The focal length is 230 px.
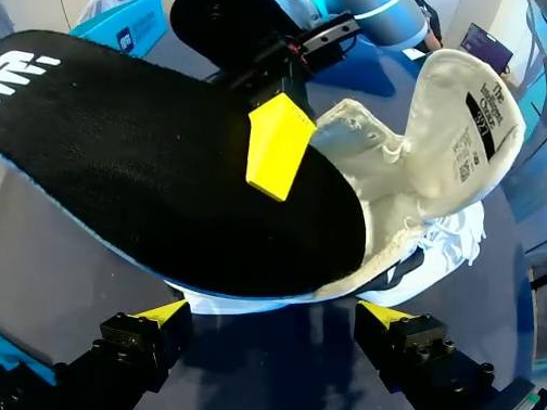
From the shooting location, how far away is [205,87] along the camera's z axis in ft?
0.264

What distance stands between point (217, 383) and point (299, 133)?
17.8cm

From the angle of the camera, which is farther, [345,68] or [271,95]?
[345,68]

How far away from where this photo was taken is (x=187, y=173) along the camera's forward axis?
67mm

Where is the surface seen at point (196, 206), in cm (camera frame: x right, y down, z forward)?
(-2.3, 0.0, 6.7)

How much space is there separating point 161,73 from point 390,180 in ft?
0.446

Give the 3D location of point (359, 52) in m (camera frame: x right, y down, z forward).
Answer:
(0.185, -0.334, 0.393)

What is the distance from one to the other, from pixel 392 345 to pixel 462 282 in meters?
0.193

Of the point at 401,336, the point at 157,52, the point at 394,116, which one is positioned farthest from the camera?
the point at 157,52

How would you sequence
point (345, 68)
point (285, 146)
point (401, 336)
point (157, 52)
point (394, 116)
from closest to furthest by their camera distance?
point (401, 336)
point (285, 146)
point (394, 116)
point (345, 68)
point (157, 52)

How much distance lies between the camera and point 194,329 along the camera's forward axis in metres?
0.152

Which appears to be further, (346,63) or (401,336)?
(346,63)

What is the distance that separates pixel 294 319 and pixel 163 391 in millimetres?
128

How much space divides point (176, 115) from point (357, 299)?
179 millimetres

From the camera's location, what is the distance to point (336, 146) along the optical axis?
11.8 cm

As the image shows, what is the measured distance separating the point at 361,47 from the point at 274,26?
1.464ft

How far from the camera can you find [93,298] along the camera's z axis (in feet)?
0.501

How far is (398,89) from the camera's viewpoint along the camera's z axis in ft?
1.075

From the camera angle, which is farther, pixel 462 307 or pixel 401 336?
pixel 462 307

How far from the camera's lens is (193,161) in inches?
2.75

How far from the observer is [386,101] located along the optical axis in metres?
0.302

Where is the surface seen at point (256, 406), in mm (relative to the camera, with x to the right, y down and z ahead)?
(-13, 152, 124)

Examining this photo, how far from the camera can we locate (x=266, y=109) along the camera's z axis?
91 mm
